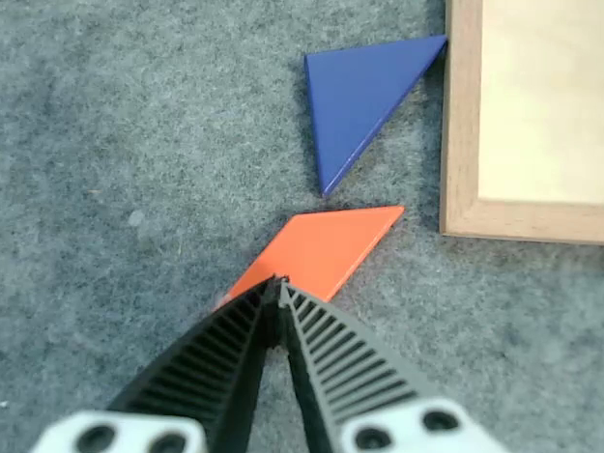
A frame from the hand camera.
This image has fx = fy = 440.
For this image, determine the depth of the surface at (296, 99).
Options: 15.0 centimeters | 7.7 centimeters
15.0 centimeters
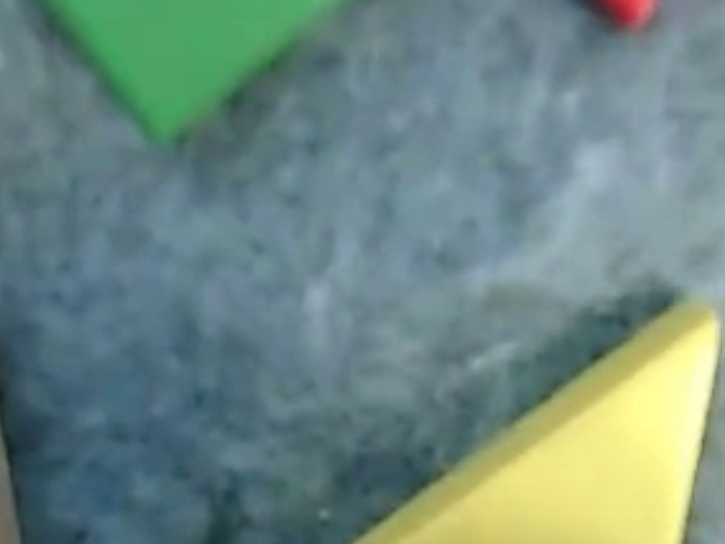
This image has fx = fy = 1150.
For this image, determine the depth of the surface at (381, 277).
Options: 10.5 centimeters | 6.4 centimeters
10.5 centimeters
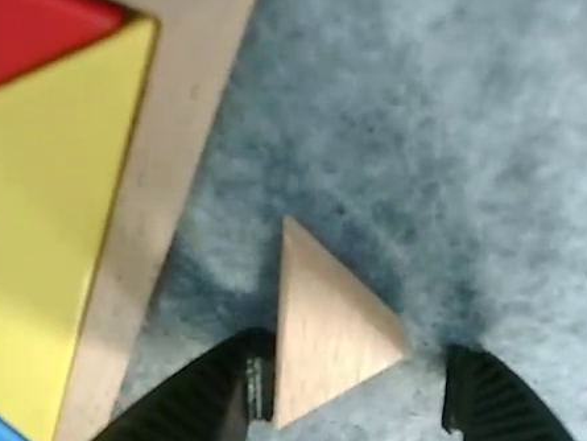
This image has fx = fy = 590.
For this image, determine the depth of the surface at (174, 77).
Options: 11.9 centimeters | 4.8 centimeters | 18.9 centimeters | 7.6 centimeters
7.6 centimeters
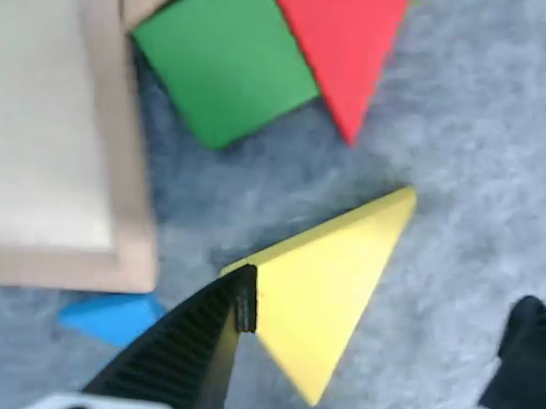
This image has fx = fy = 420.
For this image, determine the depth of the surface at (227, 139).
Options: 20.2 centimeters | 11.4 centimeters
11.4 centimeters
